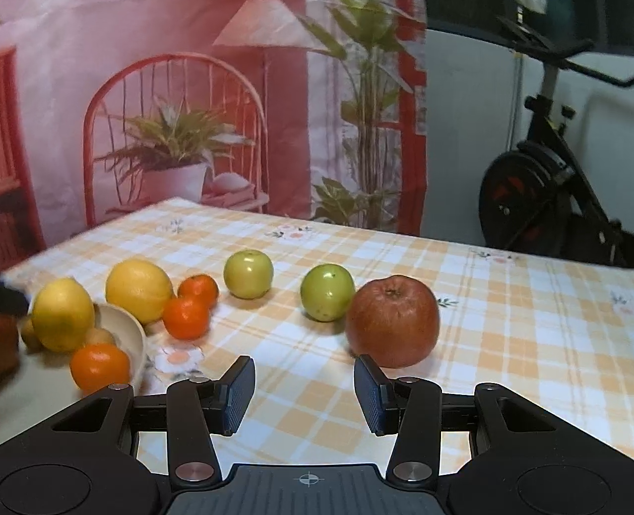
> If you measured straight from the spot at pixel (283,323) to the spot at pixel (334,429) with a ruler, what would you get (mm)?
121 mm
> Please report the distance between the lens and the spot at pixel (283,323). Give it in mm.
303 mm
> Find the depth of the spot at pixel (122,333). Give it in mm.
259 mm
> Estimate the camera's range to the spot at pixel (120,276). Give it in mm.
284 mm
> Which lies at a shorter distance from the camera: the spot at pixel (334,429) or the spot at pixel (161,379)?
the spot at pixel (334,429)
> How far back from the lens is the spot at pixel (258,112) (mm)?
783 mm
